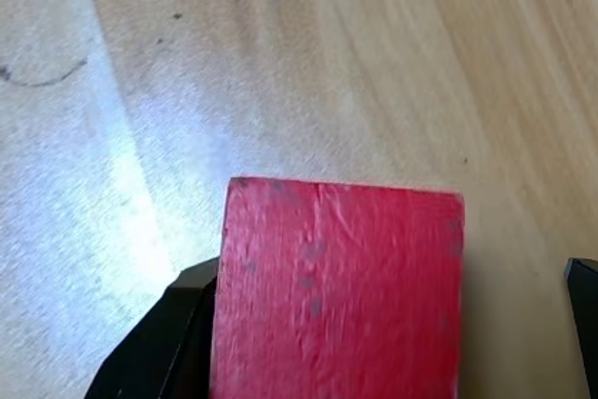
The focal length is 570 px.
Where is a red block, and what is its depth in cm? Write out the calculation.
Location: (336, 335)
Opposite edges: (216, 300), (459, 315)
Apparent span = √((459 − 216)² + (315 − 300)²) = 243 px
True span ≈ 3.9 cm
Distance = focal length × true span ÷ apparent span = 570 × 3.9 ÷ 243 = 9.1 cm
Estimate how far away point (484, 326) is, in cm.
12.9
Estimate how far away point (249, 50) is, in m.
0.136
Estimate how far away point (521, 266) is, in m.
0.131
